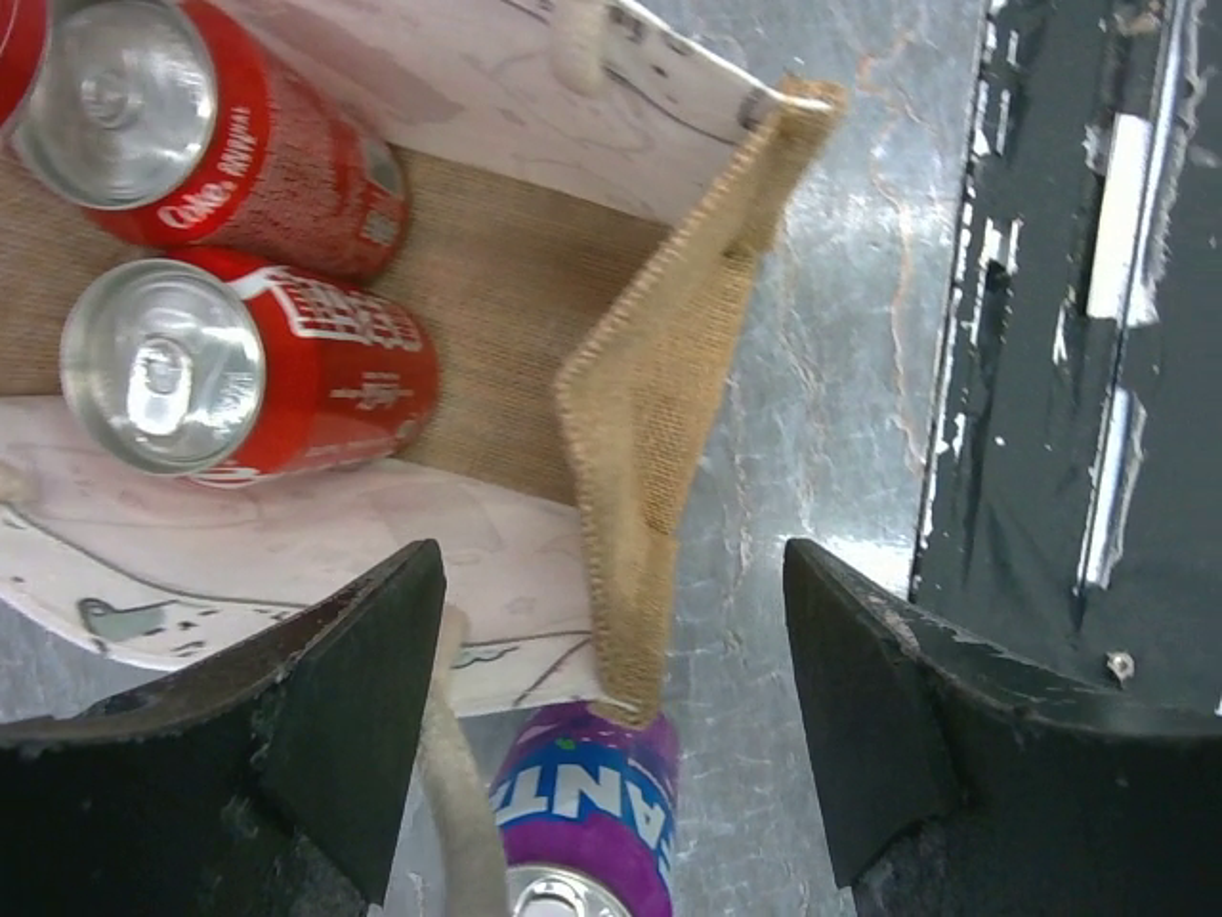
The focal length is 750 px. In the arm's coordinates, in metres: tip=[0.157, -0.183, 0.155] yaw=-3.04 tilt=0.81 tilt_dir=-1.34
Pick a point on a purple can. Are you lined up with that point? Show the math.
Purple can: pixel (583, 824)
Going straight down, the gripper lands at: (610, 553)
Offset right in the picture: about -0.015 m
Offset up in the picture: about -0.083 m
Picture right, in the arm's axes = (cos(yaw), sin(yaw)) = (cos(-3.04), sin(-3.04)) = (-0.995, -0.101)
Picture up, in the arm's axes = (-sin(yaw), cos(yaw)) = (0.101, -0.995)
Move = offset right * picture right + offset up * picture up = -0.015 * (-0.995, -0.101) + (-0.083) * (0.101, -0.995) = (0.007, 0.084) m
Target = tip + move = (0.157, -0.183) + (0.007, 0.084) = (0.164, -0.099) m
Distance to move = sqrt(0.007^2 + 0.084^2) = 0.084 m
Lined up (within 0.02 m)? 0.084 >= 0.02, so no
